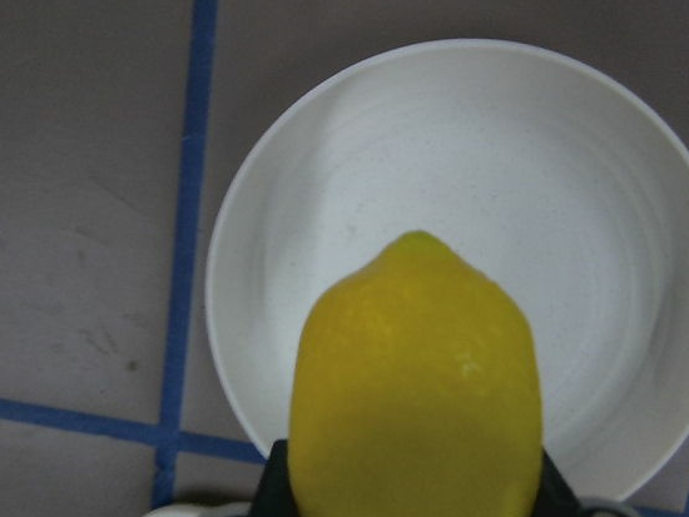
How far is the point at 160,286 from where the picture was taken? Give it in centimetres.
about 25.7 cm
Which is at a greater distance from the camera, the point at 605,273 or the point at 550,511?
the point at 605,273
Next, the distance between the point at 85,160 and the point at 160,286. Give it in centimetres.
about 6.2 cm
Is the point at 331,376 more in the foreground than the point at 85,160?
yes
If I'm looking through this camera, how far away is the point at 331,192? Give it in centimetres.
about 23.8 cm
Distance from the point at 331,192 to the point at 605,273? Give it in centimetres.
about 11.7 cm
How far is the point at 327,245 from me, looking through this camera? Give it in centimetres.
about 24.3 cm
